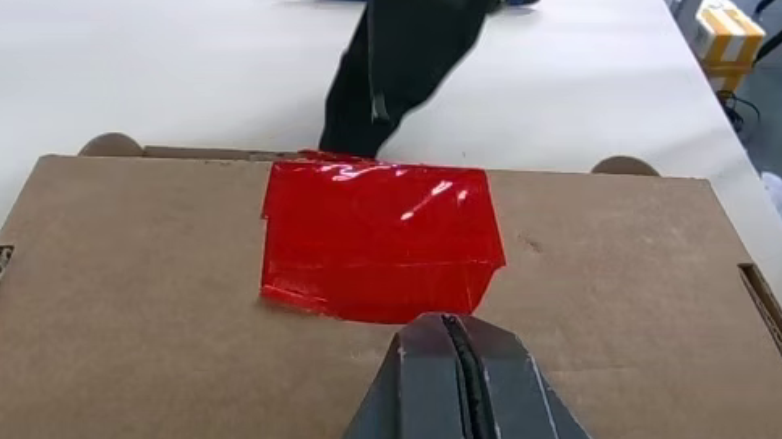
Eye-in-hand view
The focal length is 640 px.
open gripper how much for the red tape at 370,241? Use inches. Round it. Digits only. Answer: 2
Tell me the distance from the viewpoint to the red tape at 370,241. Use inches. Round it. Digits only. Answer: 5
